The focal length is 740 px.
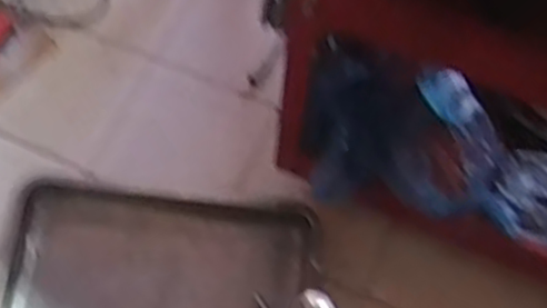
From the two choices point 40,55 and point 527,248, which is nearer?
point 527,248

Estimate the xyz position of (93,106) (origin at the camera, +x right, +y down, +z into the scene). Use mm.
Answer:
(-246, -66, 1004)

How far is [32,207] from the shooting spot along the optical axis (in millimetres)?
937

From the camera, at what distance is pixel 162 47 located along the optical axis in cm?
105.6

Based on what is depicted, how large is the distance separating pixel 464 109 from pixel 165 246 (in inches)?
15.13

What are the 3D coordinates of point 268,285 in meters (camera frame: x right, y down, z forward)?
(-0.008, 0.166, 0.936)

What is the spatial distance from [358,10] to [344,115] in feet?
0.662

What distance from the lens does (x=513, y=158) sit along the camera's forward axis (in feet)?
2.922

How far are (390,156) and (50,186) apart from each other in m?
0.436

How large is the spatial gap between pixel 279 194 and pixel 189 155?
0.128m

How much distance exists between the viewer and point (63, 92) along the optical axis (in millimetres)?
1013

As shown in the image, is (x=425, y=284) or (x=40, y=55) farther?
(x=40, y=55)

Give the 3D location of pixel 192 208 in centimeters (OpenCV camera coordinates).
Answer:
(-10.4, 7.0, 94.5)

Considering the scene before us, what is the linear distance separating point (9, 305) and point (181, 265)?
8.63 inches

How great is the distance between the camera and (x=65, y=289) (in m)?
0.896

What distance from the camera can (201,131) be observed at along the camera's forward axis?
3.255 ft

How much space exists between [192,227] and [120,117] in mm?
183

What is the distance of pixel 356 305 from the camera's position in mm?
916

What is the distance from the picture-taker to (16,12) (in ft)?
3.493

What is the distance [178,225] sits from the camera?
0.940 metres
